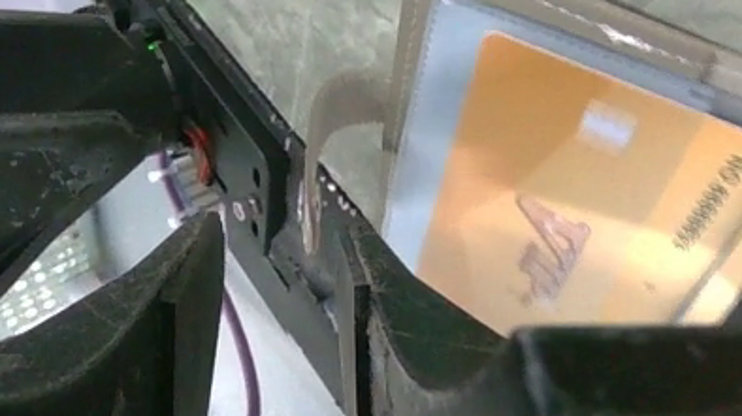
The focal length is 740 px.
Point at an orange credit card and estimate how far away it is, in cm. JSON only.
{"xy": [597, 194], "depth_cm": 15.3}
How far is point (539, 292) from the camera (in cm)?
17.3
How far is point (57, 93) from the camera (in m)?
0.190
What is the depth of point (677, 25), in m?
0.136
